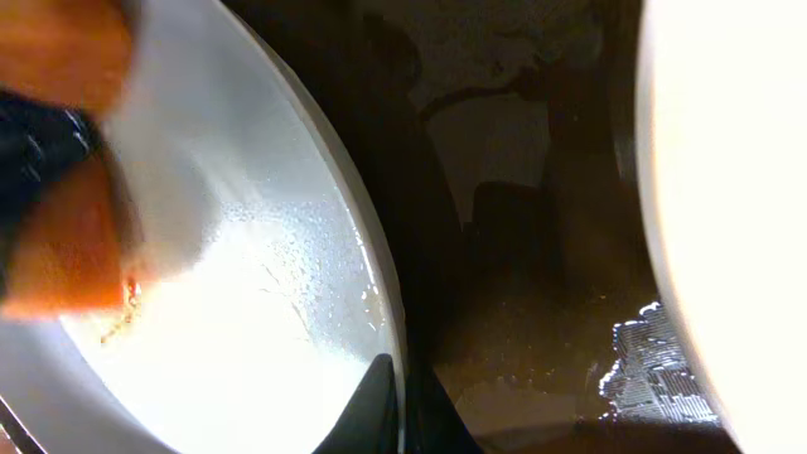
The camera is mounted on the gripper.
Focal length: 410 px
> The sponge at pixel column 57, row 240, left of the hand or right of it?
Relative to the gripper, the sponge at pixel column 57, row 240 is on the left.
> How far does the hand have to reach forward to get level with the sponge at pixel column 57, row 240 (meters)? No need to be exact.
Along the gripper's pointing direction, the sponge at pixel column 57, row 240 lies ahead of the fingertips by 0.03m.
